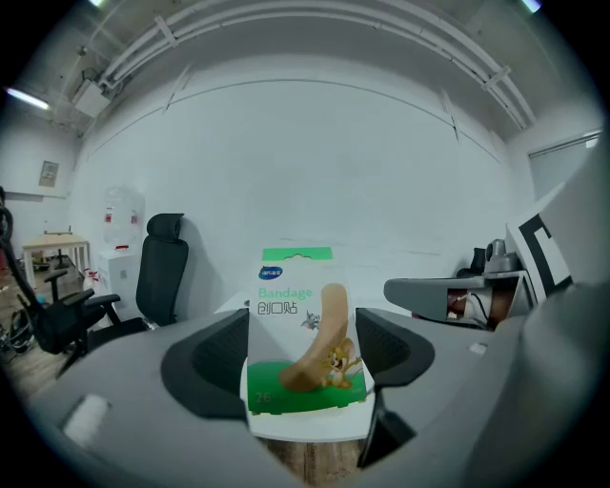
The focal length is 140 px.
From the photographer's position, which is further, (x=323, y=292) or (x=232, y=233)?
(x=232, y=233)

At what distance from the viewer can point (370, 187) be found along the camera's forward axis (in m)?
0.718

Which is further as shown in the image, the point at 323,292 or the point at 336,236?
the point at 336,236

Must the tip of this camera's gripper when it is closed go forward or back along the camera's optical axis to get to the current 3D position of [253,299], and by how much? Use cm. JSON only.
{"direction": "back", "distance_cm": 1.9}

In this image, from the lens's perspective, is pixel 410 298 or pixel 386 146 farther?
pixel 386 146

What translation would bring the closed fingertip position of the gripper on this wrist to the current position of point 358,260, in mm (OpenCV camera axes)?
(280, 49, 627)

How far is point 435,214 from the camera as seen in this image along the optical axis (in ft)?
2.348

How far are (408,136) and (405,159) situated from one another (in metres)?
0.194

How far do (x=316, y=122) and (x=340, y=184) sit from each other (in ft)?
1.363

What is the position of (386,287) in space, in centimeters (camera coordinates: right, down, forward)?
(9.4, 5.3, 14.8)

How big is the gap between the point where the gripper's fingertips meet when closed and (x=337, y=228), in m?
0.655

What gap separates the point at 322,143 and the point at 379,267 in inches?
29.95

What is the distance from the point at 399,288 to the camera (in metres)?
0.129

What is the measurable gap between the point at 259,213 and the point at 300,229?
0.765ft

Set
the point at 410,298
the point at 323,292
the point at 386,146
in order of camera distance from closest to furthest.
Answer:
1. the point at 323,292
2. the point at 410,298
3. the point at 386,146

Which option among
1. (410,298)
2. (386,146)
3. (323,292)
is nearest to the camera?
(323,292)

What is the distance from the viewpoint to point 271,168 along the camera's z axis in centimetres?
72.1

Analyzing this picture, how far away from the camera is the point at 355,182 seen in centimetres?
71.8

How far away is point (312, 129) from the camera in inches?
27.71

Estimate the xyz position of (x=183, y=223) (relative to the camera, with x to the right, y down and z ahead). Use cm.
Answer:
(-76.2, -11.3, 74.1)

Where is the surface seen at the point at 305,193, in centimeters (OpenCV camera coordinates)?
(0.3, -25.4, 72.6)

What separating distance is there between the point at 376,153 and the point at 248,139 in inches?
29.78

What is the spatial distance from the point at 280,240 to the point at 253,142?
600 millimetres

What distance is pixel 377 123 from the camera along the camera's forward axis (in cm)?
69.2

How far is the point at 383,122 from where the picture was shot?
691mm

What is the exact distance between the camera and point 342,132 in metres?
0.702

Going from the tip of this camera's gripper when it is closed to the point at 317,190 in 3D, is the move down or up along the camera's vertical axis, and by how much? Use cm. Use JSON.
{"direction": "up", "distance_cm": 32.3}
